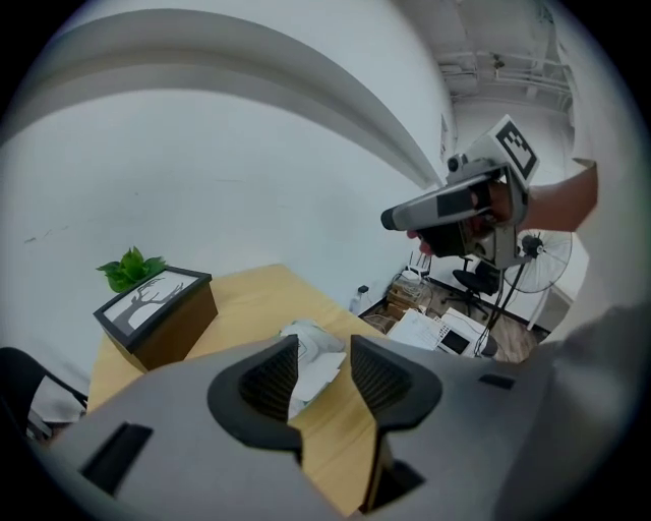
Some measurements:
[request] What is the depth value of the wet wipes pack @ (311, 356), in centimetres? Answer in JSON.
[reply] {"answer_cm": 21.9}
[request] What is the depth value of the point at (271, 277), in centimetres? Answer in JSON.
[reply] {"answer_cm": 51.1}
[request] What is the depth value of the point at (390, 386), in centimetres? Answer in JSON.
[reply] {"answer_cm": 6.3}
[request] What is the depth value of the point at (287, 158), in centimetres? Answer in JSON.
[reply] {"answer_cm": 48.8}
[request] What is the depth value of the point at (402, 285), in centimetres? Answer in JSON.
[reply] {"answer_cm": 151.9}
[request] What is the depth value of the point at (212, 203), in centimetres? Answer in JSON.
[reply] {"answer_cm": 38.4}
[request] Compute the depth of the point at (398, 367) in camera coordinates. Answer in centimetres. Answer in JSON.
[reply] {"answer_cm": 6.1}
